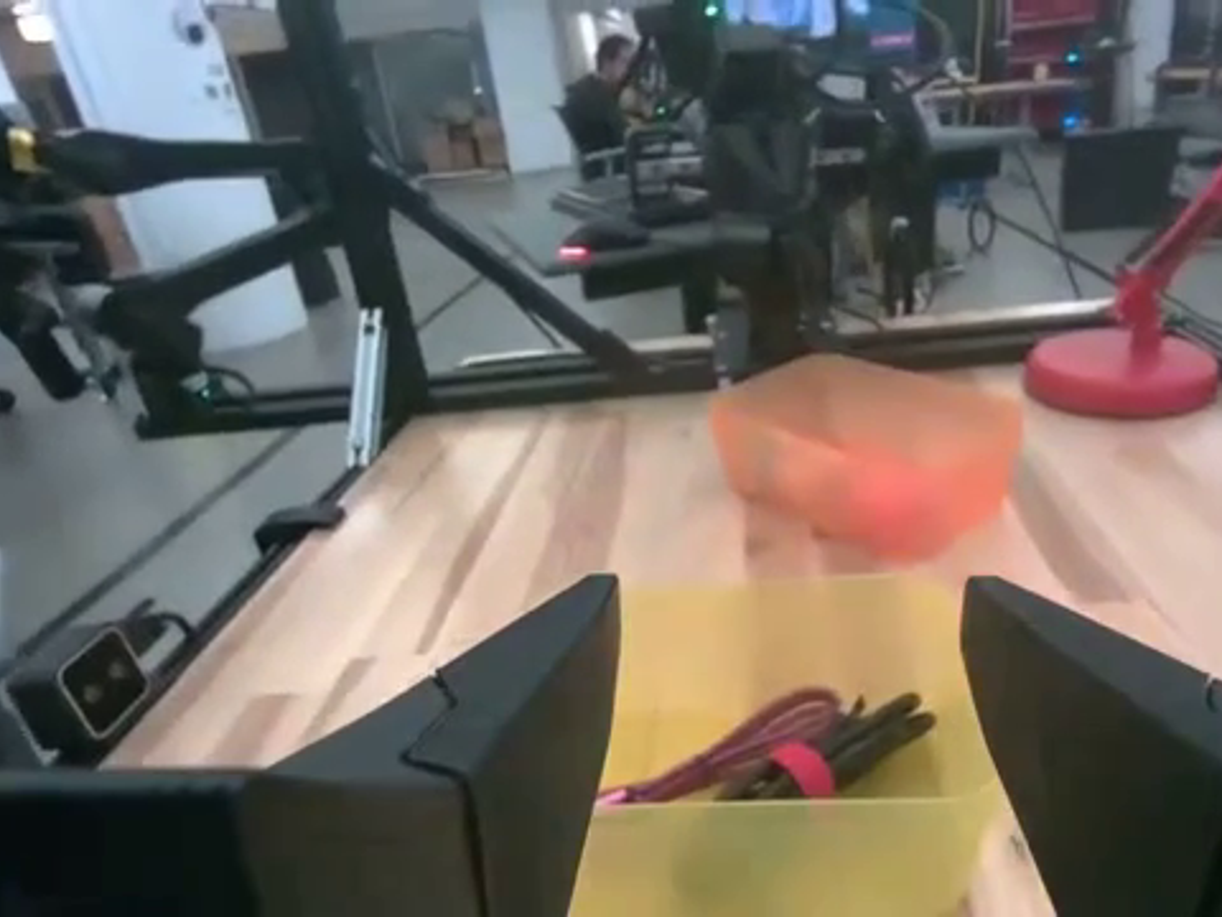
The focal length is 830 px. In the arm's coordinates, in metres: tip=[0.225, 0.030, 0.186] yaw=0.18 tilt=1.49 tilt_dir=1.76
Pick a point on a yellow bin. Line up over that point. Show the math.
Yellow bin: pixel (869, 854)
Going straight down, the gripper lands: below the image
Offset right in the image ≈ 0.028 m
Offset up in the image ≈ 0.098 m
Image right, in the arm's axes = (cos(yaw), sin(yaw)) = (cos(0.18), sin(0.18)) = (0.984, 0.179)
Image up, in the arm's axes = (-sin(yaw), cos(yaw)) = (-0.179, 0.984)
Move = offset right × image right + offset up × image up = 0.028 × (0.984, 0.179) + 0.098 × (-0.179, 0.984) = (0.010, 0.101) m
Target = tip + move = (0.225, 0.030) + (0.010, 0.101) = (0.235, 0.131) m
Length of the move = √(0.010² + 0.101²) = 0.101 m
Already lined up (within 0.02 m)? 0.101 ≥ 0.02, so no
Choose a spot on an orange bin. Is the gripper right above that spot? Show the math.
Orange bin: pixel (828, 467)
Going straight down, the gripper lands: below the image
Offset right in the image ≈ 0.048 m
Offset up in the image ≈ 0.376 m
Image right, in the arm's axes = (cos(yaw), sin(yaw)) = (cos(0.18), sin(0.18)) = (0.984, 0.179)
Image up, in the arm's axes = (-sin(yaw), cos(yaw)) = (-0.179, 0.984)
Move = offset right × image right + offset up × image up = 0.048 × (0.984, 0.179) + 0.376 × (-0.179, 0.984) = (-0.020, 0.379) m
Target = tip + move = (0.225, 0.030) + (-0.020, 0.379) = (0.205, 0.409) m
Length of the move = √((-0.020)² + 0.379²) = 0.380 m
Lined up (within 0.02 m)? 0.380 ≥ 0.02, so no
